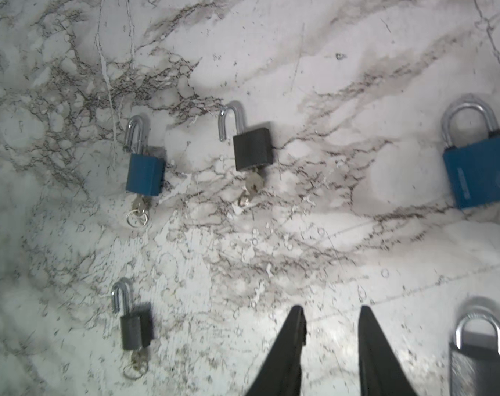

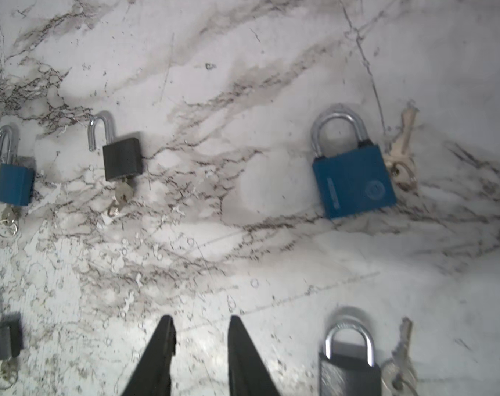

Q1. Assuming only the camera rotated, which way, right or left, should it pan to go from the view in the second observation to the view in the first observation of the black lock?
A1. Left.

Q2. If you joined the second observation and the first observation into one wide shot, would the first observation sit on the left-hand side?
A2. Yes.

